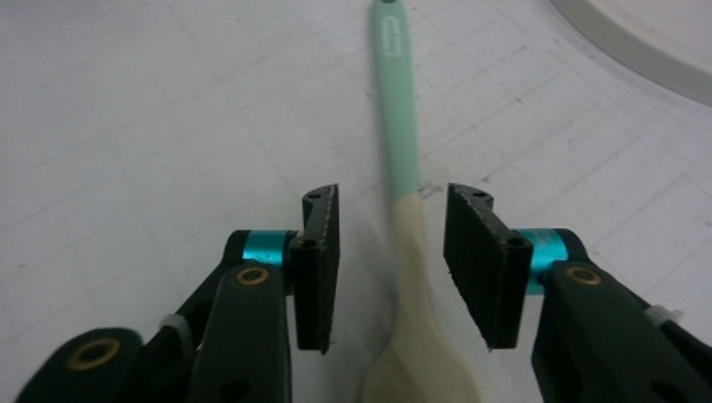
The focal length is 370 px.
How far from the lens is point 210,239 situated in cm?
12.2

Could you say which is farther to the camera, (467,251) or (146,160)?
(146,160)

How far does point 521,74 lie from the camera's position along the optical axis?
151 millimetres

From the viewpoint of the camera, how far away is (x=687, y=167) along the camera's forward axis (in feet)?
0.43

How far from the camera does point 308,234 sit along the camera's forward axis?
7.4cm

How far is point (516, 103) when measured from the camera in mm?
144

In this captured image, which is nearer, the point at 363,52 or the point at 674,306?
the point at 674,306

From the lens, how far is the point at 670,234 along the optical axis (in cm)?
12.0

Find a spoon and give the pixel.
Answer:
[407, 209]

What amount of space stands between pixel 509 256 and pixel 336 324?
6.1cm

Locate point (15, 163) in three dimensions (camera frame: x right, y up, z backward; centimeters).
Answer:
(-12.9, 1.4, -13.7)

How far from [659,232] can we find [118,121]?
0.20 meters

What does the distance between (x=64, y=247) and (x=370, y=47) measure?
13.8 cm

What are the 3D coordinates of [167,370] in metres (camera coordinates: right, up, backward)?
(-0.029, -0.026, -0.055)

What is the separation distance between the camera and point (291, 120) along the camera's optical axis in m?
0.14

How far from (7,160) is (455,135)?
171 mm

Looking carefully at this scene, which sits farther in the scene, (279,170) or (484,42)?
(484,42)

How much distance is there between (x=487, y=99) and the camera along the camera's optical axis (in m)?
0.14
